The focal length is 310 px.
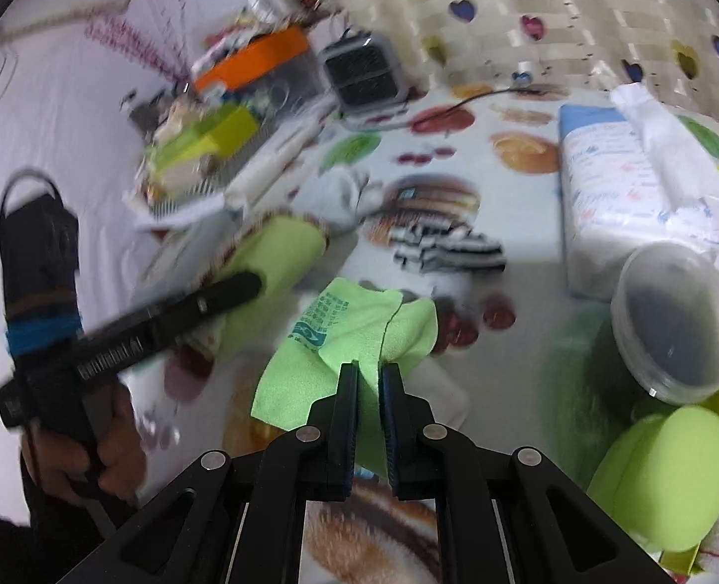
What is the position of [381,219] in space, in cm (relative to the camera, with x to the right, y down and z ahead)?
(1.8, -6.2, 25.5)

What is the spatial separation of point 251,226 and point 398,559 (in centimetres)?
21.4

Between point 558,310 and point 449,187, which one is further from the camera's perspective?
point 449,187

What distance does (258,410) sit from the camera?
12.7 cm

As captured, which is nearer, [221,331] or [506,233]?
[221,331]

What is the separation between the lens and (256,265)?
0.175 meters

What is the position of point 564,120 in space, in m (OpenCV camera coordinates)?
(0.143, -0.121, 0.154)

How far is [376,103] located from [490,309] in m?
0.395

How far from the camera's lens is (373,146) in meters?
0.350

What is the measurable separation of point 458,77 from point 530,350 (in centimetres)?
54.0

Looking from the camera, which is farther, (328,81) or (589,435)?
(328,81)

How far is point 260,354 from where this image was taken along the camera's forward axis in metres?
0.222

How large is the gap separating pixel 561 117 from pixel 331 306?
0.209m

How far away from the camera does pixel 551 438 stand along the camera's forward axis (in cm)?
11.3

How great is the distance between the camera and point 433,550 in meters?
0.103

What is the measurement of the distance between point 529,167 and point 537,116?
0.117 metres

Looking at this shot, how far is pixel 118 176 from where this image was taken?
0.758m

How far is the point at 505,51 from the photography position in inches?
14.10

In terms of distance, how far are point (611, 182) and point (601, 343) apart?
84 millimetres

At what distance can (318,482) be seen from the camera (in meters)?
0.063

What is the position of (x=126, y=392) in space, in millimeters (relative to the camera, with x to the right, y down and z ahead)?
(-135, 57, 132)

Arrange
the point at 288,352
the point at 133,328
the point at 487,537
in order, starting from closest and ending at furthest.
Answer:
the point at 487,537 → the point at 133,328 → the point at 288,352

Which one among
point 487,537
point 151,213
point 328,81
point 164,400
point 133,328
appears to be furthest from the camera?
point 151,213
